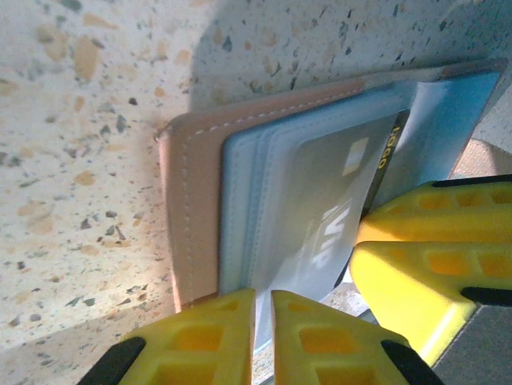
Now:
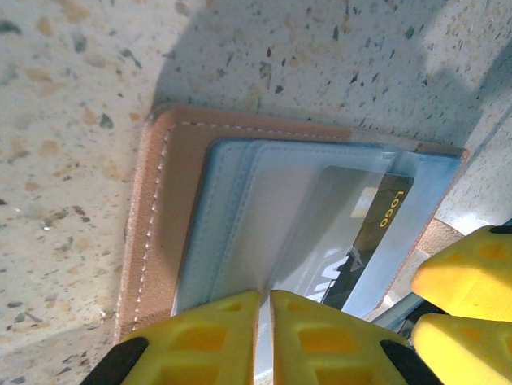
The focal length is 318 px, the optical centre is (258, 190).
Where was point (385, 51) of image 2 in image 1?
[424, 37]
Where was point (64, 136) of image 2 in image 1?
[195, 49]
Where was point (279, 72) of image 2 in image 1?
[352, 35]
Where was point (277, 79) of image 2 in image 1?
[349, 41]
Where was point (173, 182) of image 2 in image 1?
moved
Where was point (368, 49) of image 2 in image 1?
[413, 32]
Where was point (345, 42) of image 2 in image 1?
[400, 21]
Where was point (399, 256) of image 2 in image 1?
hidden
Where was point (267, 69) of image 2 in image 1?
[345, 30]
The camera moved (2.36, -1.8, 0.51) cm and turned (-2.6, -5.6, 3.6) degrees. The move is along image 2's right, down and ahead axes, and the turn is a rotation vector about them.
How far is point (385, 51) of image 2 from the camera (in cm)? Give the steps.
Same point in image 1: (424, 37)
Lens distortion: small
Corrected for the turn = (424, 37) rotated by (2.6, 5.6, -3.6) degrees = (459, -3)
Shift in x = 459 - 385 = 74 px
Pixels from centre = 459 - 258 = 201 px
Depth = (focal length · move right - pixels from centre · move ahead) / shift = (318 · 2.36 - 201 · 0.51) / 74 = (750.48 - 102.51) / 74 = 647.97 / 74 = 8.8 cm
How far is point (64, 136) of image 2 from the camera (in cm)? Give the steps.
Same point in image 1: (195, 49)
Lens distortion: small
Corrected for the turn = (195, 49) rotated by (2.6, 5.6, -3.6) degrees = (217, 37)
Shift in x = 217 - 64 = 153 px
Pixels from centre = 217 - 258 = -41 px
Depth = (focal length · move right - pixels from centre · move ahead) / shift = (318 · 2.36 - (-41) · 0.51) / 153 = (750.48 - (-20.91)) / 153 = 771.39 / 153 = 5.0 cm
